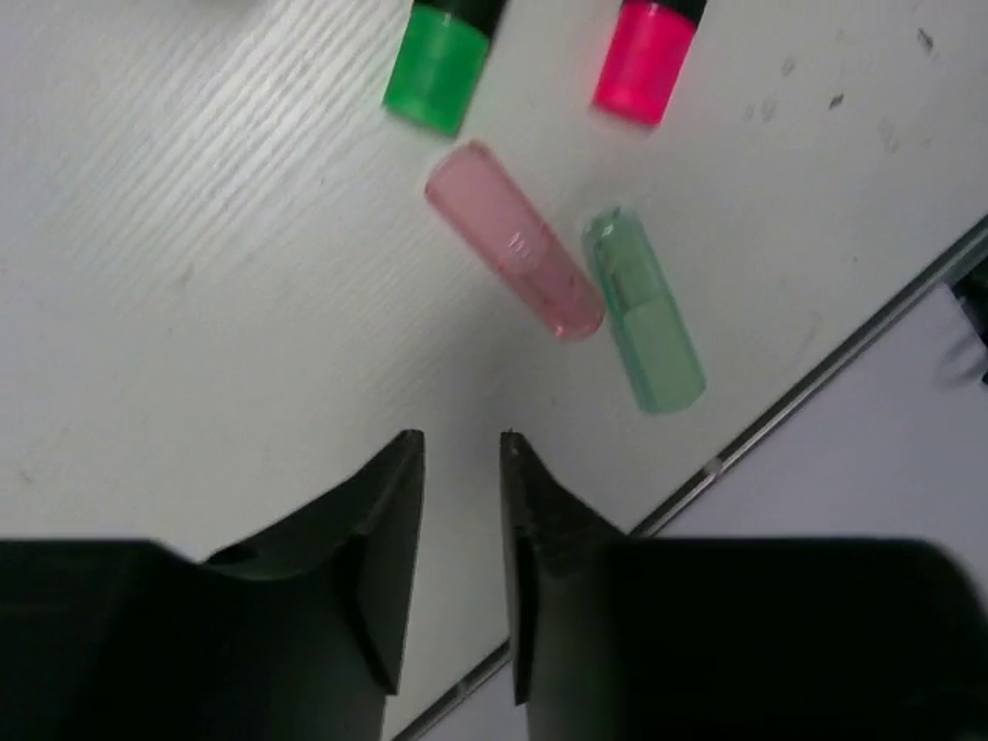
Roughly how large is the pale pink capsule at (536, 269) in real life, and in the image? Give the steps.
True size ~ 8.5 cm
Opposite edges: (445, 160), (590, 334)
Size in the image = sqrt((590 - 445)**2 + (334 - 160)**2) = 226 px
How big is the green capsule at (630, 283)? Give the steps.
True size ~ 8.5 cm
Opposite edges: (604, 213), (679, 411)
Size in the image = sqrt((679 - 604)**2 + (411 - 213)**2) = 212 px
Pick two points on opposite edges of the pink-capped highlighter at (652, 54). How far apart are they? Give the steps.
True size ~ 2.5 cm
Opposite edges: (612, 40), (681, 65)
Size in the image = sqrt((681 - 612)**2 + (65 - 40)**2) = 73 px
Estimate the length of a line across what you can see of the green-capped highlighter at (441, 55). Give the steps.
True size ~ 2.6 cm
Opposite edges: (403, 42), (480, 69)
Size in the image = sqrt((480 - 403)**2 + (69 - 42)**2) = 82 px
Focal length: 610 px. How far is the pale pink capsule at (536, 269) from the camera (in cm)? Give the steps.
Distance = focal length * true size / size in the image = 610 * 8.5 / 226 = 22.9 cm
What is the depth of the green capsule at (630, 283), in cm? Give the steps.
Distance = focal length * true size / size in the image = 610 * 8.5 / 212 = 24.5 cm
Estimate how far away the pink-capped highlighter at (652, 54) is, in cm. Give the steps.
Distance = focal length * true size / size in the image = 610 * 2.5 / 73 = 20.9 cm
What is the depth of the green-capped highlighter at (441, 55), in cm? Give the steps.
Distance = focal length * true size / size in the image = 610 * 2.6 / 82 = 19.3 cm
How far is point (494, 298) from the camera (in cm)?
23.5
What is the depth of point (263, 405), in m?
0.235
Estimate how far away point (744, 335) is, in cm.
25.5
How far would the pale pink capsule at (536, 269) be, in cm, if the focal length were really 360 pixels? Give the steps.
Distance = focal length * true size / size in the image = 360 * 8.5 / 226 = 13.5 cm
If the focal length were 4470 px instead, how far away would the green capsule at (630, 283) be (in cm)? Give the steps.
Distance = focal length * true size / size in the image = 4470 * 8.5 / 212 = 179.2 cm
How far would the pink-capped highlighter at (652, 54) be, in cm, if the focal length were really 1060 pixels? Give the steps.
Distance = focal length * true size / size in the image = 1060 * 2.5 / 73 = 36.3 cm
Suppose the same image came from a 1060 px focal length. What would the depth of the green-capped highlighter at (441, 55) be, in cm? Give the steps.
Distance = focal length * true size / size in the image = 1060 * 2.6 / 82 = 33.6 cm
